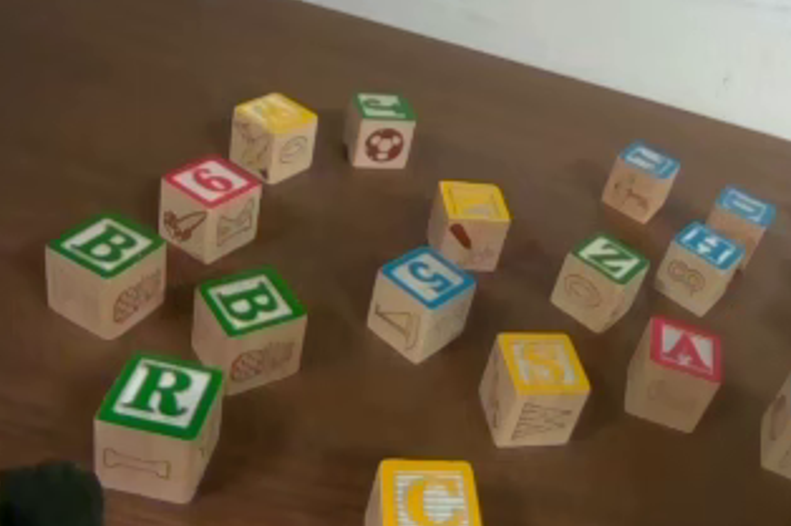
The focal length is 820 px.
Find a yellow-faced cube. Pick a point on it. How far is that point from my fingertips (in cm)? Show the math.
Where the fingertips would meet: at (496, 499), depth ≈ 9.5 cm
Yellow-faced cube: at (535, 381), depth ≈ 29.8 cm
Forward = object depth − fingertip depth = 29.8 − 9.5 = 20.3 cm
Right of the fingertips ≈ 1.2 cm
Down from the fingertips ≈ 2.9 cm
Straight-line distance = √(forward² + right² + down²) = √(20.3² + 1.2² + 2.9²) = 20.5 cm
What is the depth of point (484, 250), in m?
0.39
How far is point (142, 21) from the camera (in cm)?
51.4
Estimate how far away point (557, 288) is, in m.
0.38
